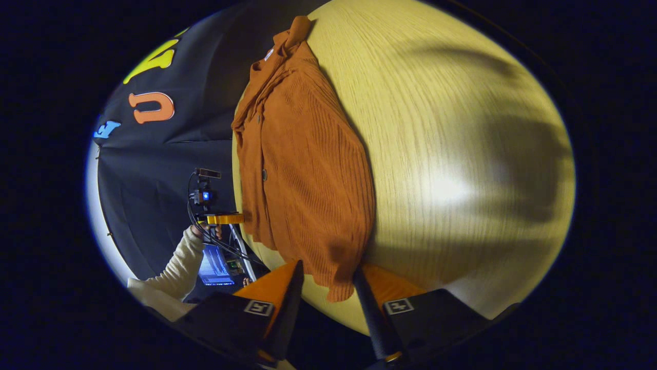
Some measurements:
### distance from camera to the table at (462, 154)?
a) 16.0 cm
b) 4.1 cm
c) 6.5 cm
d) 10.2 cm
c

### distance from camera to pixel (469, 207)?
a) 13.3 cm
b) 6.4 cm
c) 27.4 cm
b

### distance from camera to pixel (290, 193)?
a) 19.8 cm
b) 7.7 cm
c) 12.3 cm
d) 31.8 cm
a

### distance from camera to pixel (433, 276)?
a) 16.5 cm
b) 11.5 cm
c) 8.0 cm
c

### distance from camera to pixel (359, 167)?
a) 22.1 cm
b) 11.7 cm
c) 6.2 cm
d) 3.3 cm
b

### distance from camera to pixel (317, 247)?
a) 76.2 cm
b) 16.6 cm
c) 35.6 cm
b

